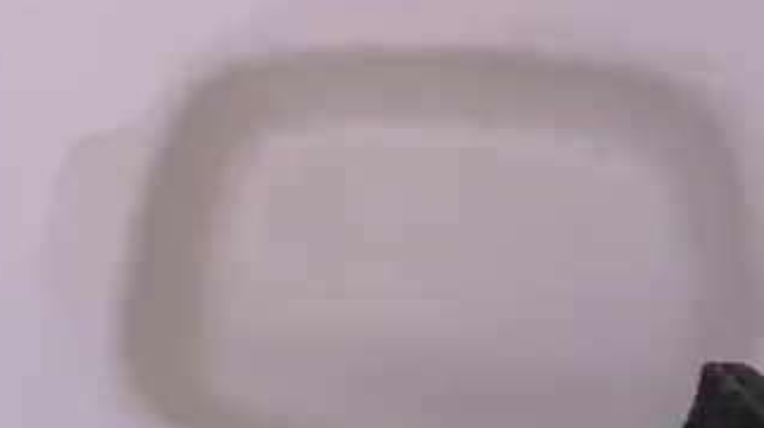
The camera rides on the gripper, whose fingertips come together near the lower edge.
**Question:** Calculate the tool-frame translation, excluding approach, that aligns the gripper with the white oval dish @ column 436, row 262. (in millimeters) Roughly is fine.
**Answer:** 40 mm to the right; 113 mm down.

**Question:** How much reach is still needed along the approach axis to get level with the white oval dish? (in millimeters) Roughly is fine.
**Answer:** 178 mm.

